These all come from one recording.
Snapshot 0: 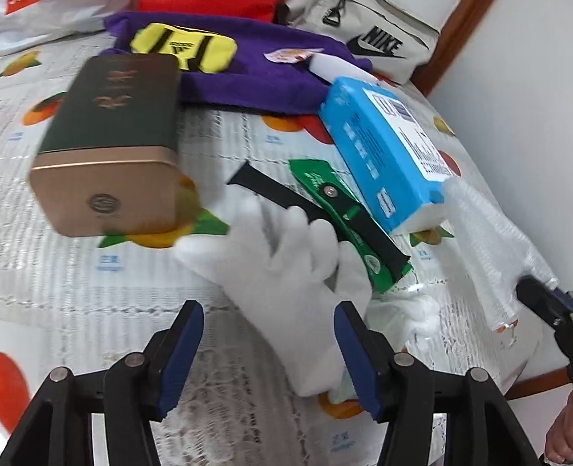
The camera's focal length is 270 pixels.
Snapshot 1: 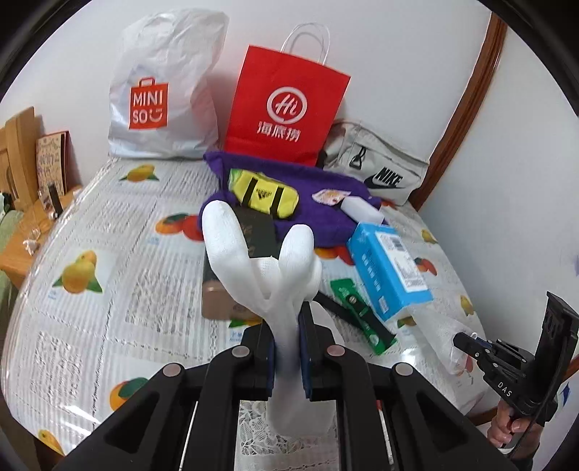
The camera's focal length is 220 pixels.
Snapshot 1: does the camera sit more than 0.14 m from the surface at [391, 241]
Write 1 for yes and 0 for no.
1
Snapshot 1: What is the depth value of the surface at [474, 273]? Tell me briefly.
About 0.528 m from the camera.
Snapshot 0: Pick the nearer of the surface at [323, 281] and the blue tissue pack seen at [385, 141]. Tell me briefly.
The surface at [323, 281], it seems.
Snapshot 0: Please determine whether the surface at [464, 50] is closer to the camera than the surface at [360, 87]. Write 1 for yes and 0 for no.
0
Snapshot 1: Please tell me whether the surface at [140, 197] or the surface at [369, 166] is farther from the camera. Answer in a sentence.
It's the surface at [369, 166].
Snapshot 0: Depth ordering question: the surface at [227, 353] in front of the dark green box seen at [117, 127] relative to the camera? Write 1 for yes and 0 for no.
0
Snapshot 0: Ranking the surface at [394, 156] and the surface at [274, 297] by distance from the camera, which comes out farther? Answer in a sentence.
The surface at [394, 156] is the more distant one.
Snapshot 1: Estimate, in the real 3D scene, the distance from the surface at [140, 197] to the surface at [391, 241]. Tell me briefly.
Looks like 0.426 m.
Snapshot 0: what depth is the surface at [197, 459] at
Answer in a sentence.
I'd say 0.096 m.
